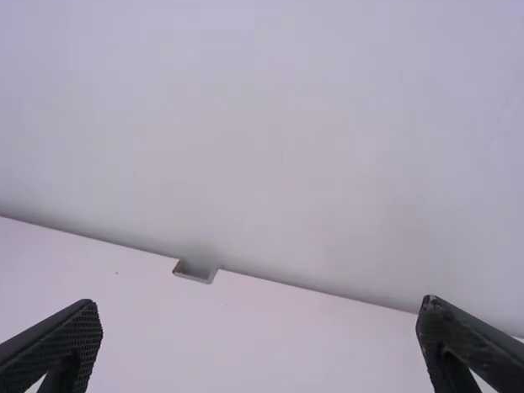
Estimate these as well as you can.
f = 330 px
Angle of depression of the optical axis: 36°
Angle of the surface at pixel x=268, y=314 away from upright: 90°
